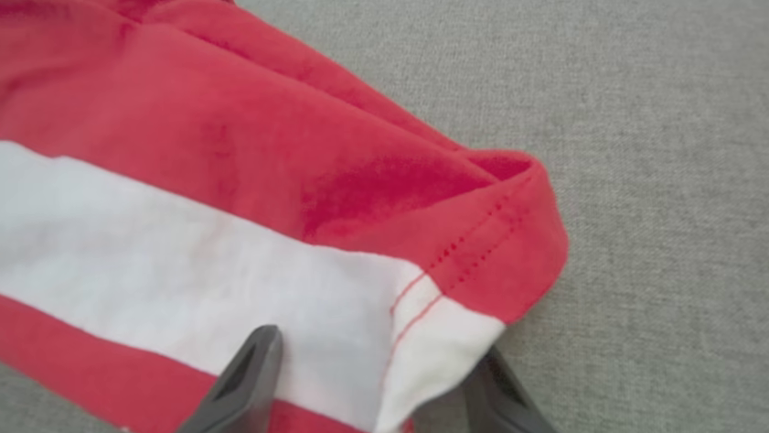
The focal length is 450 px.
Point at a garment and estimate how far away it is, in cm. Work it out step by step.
Location: (109, 178)
Edges: (26, 373), (244, 11)
Apparent span = sqrt((244 - 26)**2 + (373 - 11)**2) = 423 px
True span ~ 10.4 cm
Depth = focal length * true span / apparent span = 450 * 10.4 / 423 = 11.1 cm
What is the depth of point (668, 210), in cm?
11.6
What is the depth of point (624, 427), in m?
0.093
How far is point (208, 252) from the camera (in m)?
0.104
